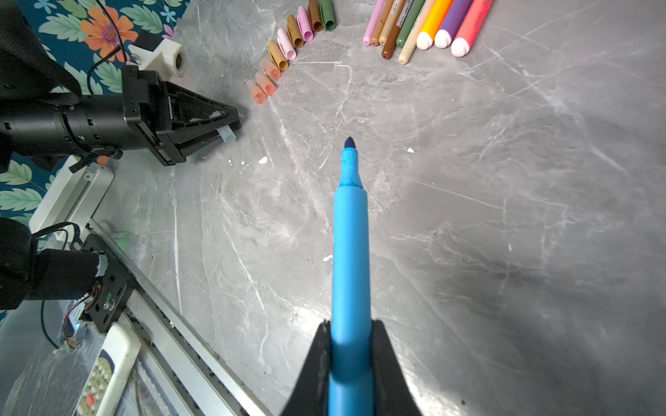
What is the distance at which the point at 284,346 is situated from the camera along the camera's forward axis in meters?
0.200

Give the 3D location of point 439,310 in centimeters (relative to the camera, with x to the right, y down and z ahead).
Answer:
(6.2, 7.0, 15.9)

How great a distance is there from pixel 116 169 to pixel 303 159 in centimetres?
48.5

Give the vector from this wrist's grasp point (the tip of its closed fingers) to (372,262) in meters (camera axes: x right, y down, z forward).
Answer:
(0.021, -0.004, 0.094)

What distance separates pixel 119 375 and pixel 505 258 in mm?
393

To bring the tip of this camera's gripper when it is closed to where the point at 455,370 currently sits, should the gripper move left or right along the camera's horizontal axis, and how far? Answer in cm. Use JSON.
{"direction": "right", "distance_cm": 6.8}

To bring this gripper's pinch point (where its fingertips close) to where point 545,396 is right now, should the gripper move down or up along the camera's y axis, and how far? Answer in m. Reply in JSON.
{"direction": "down", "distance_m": 0.049}

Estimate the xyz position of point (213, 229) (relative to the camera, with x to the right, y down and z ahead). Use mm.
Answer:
(-167, 33, 287)

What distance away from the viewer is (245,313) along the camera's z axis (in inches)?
8.98

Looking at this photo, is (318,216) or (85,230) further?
(85,230)

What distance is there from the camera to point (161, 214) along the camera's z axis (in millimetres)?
351

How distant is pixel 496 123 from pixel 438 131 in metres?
0.041

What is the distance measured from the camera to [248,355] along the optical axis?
21.3cm

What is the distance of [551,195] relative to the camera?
0.150 metres

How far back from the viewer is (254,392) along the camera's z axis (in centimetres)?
20.0

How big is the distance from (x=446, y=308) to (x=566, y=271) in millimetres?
72

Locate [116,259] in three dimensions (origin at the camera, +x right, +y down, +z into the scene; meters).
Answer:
(-0.355, 0.083, 0.355)

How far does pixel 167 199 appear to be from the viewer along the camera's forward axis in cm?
35.4

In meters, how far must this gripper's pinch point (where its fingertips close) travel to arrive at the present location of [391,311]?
0.088

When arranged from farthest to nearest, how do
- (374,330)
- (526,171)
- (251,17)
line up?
(251,17)
(526,171)
(374,330)

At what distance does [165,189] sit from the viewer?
36.5cm

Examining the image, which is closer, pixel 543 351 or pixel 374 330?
pixel 374 330

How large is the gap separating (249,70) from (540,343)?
437 millimetres

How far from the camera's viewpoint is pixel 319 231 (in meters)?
0.218

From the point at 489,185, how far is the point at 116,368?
40.6cm

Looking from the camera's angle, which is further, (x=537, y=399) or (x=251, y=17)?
(x=251, y=17)

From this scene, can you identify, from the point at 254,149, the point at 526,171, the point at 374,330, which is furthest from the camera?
the point at 254,149
